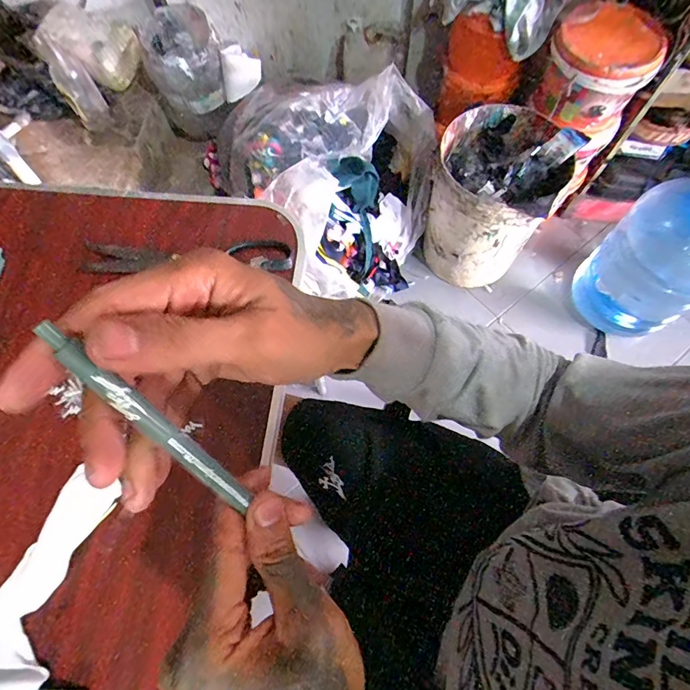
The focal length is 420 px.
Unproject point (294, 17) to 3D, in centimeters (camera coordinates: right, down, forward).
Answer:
(-13.7, -88.9, 114.1)

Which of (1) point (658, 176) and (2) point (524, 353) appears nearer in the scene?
(2) point (524, 353)

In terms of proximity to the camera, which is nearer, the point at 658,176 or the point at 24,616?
the point at 24,616

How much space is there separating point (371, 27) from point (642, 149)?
0.75 m

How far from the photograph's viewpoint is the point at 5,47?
1232 mm

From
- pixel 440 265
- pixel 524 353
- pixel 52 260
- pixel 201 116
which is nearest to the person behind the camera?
pixel 524 353

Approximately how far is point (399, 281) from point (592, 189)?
1.854ft

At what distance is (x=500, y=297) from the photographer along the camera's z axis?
1217 mm

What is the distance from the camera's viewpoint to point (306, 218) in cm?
96.7

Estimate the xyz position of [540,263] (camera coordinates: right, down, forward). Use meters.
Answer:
(0.556, -0.231, 1.195)

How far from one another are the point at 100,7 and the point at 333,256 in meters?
1.01

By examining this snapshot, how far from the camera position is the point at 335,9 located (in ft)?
3.60

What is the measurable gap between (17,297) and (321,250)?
685mm

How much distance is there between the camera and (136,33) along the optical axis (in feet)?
3.93

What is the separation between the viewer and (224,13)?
1169 mm

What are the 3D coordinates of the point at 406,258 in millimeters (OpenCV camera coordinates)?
(173, -243, 1175)

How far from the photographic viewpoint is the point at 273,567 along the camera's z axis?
0.20 metres

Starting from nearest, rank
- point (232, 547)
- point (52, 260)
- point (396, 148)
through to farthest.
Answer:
point (232, 547), point (52, 260), point (396, 148)

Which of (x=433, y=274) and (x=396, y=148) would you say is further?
(x=433, y=274)

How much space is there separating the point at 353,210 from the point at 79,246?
668 millimetres

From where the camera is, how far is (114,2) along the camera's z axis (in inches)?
47.21

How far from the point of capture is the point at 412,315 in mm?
274

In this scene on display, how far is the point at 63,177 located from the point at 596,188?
4.860 feet
